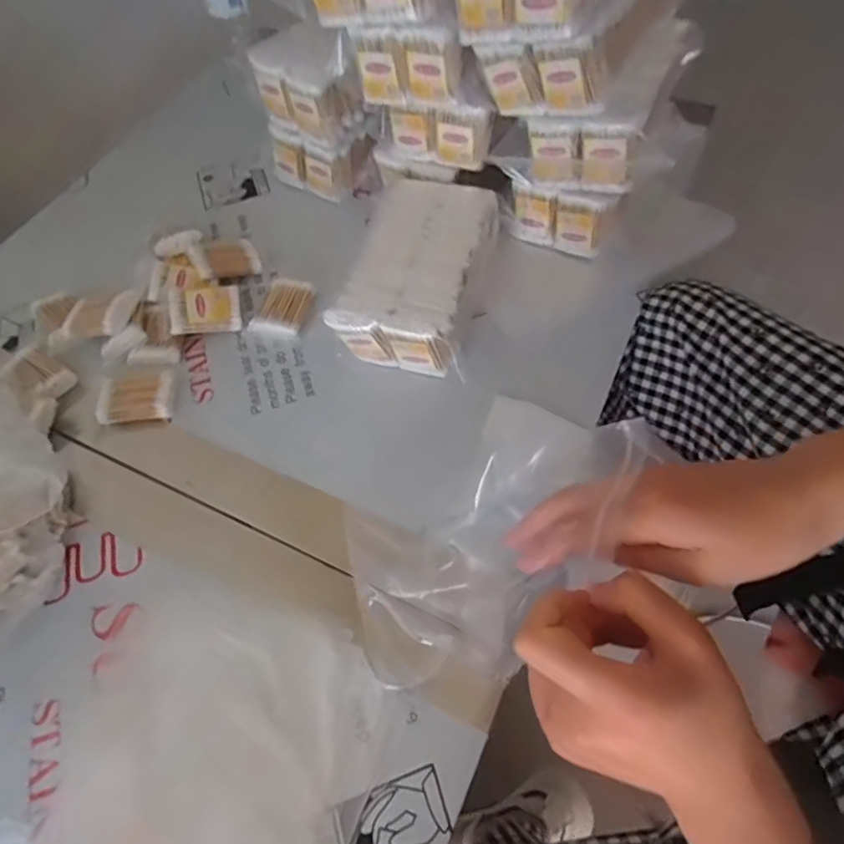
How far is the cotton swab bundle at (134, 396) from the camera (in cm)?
56.7
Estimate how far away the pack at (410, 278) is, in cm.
58.6
